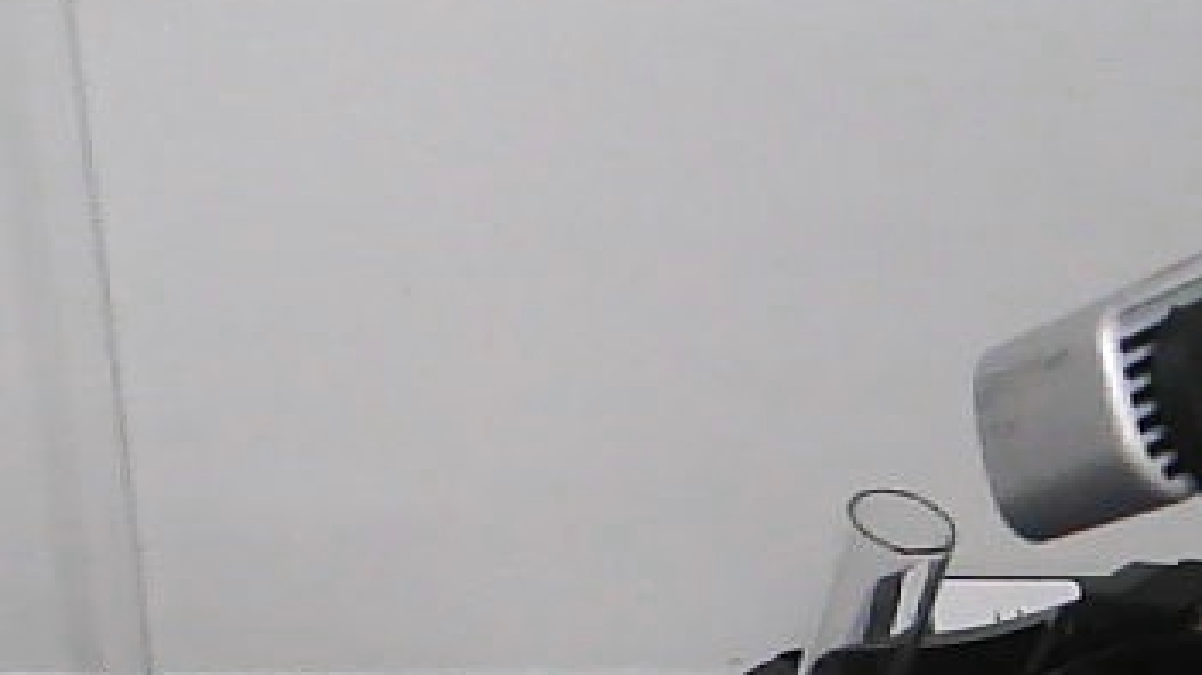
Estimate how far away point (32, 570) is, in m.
0.981
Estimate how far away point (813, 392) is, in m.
0.931
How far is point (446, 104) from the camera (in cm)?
86.8
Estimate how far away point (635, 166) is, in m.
0.878
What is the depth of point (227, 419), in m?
0.940
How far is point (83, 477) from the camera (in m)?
0.947
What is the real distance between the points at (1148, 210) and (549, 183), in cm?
31.8
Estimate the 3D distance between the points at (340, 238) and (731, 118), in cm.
21.4
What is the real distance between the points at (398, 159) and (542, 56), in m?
0.091
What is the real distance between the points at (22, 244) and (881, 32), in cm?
46.2
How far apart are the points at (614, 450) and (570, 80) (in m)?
0.207
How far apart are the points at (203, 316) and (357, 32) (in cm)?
17.4
